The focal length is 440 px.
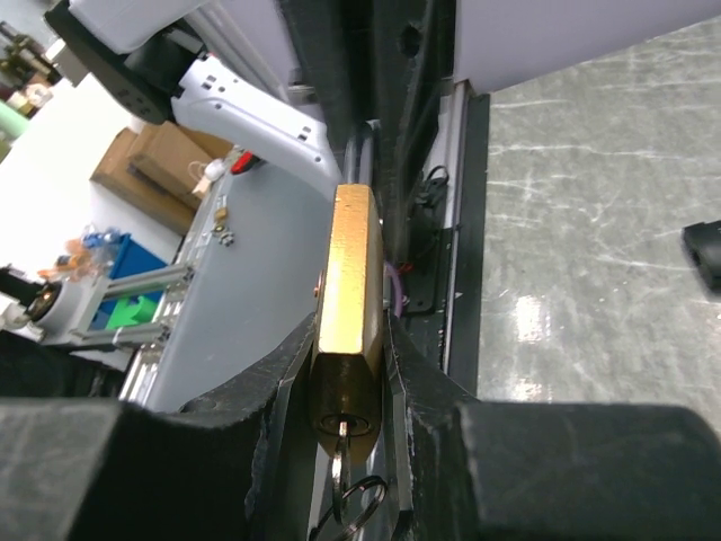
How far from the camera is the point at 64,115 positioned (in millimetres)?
2137

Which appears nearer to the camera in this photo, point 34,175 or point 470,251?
point 470,251

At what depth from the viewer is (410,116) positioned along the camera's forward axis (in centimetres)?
15.9

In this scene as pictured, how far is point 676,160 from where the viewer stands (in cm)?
44.7

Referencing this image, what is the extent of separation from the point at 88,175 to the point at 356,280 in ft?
8.351

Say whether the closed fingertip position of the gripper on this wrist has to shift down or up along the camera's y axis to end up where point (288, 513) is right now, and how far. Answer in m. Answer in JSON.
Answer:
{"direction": "down", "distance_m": 0.032}

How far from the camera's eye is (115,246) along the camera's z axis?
1.933 m

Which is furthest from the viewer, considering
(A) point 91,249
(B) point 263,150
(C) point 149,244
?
(C) point 149,244

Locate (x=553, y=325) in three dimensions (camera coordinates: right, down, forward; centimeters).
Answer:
(17.9, 5.5, 42.8)

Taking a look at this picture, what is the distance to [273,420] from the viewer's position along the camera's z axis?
0.078m

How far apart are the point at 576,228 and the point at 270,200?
0.531m

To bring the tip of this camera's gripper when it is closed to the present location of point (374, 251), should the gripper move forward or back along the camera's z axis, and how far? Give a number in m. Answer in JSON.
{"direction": "back", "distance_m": 0.044}

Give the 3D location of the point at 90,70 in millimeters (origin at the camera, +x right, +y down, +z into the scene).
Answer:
(-257, -183, 406)

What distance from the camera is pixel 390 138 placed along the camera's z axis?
0.533 ft

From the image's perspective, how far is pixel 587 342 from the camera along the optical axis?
0.404 metres

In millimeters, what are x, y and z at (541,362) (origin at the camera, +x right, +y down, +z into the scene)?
(163, 89, 416)

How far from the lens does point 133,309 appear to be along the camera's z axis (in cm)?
85.9

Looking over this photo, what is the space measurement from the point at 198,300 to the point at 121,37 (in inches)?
18.77

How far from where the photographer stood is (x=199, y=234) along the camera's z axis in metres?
0.881

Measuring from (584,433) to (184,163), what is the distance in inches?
99.96

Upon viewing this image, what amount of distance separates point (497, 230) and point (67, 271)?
6.485ft

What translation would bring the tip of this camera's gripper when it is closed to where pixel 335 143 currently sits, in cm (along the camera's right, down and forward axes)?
(-0.7, -6.6, 2.0)

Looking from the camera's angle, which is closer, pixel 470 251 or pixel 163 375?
pixel 470 251

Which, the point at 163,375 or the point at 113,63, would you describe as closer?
the point at 113,63

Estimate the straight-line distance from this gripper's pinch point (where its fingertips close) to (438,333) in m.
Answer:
0.351

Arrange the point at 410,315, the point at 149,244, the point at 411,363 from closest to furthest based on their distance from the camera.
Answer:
the point at 411,363 < the point at 410,315 < the point at 149,244

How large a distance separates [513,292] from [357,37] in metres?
0.362
